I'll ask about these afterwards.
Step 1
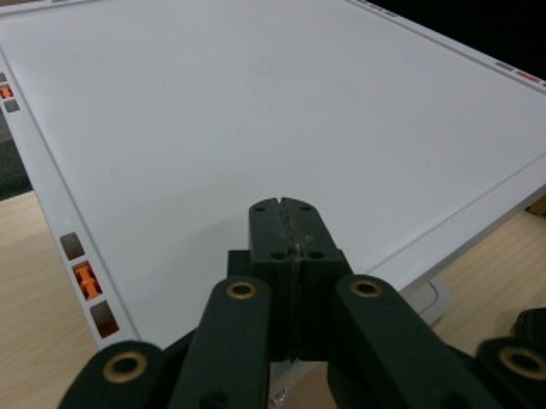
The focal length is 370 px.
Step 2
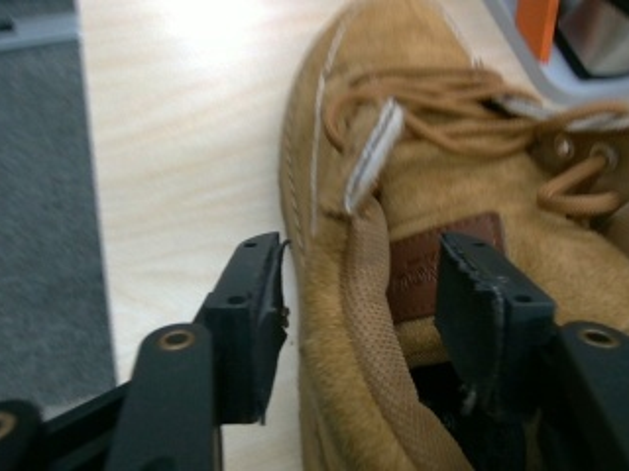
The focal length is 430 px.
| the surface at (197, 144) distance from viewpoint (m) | 0.250 |
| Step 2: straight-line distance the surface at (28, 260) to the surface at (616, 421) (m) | 1.082 |
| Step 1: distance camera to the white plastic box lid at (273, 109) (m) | 0.175 |
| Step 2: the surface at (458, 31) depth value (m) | 0.299 |
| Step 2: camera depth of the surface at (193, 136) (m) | 0.252 |
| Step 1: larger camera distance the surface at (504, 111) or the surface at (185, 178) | surface at (504, 111) |
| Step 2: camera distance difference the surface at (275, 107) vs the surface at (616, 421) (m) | 0.214 |
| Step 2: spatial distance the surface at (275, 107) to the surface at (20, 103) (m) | 1.100 |
